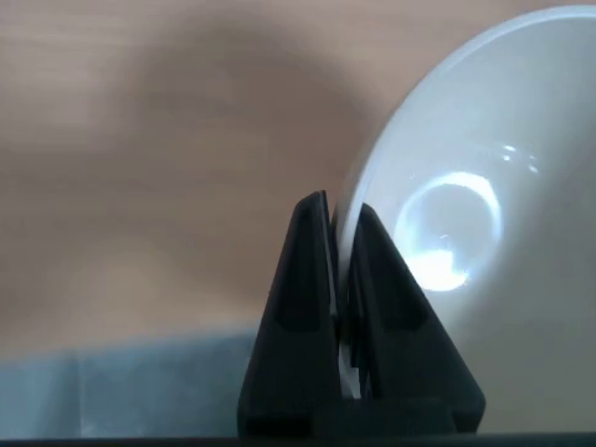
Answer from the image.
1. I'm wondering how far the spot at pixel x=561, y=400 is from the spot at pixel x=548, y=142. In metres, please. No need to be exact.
0.11 m
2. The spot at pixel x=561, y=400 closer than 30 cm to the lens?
Yes
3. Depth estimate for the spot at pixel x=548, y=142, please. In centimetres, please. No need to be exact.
17 cm from the camera.
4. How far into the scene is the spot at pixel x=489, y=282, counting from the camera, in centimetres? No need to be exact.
Approximately 19 cm.
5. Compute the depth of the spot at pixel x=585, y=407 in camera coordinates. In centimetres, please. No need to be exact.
I'd say 16 cm.
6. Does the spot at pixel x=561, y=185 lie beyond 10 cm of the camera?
Yes
